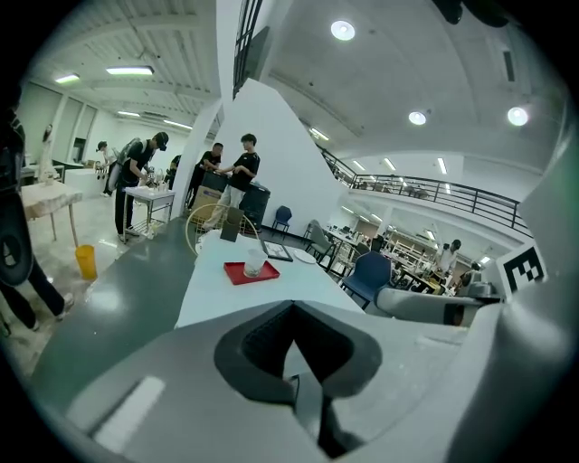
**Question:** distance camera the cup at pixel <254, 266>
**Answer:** Approx. 0.43 m.

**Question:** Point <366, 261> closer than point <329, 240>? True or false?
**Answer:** True.

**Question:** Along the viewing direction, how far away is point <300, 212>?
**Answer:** Approx. 3.85 m.

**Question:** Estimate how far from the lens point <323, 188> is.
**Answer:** Approx. 3.92 m.

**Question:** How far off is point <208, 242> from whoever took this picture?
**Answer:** Approx. 0.55 m.

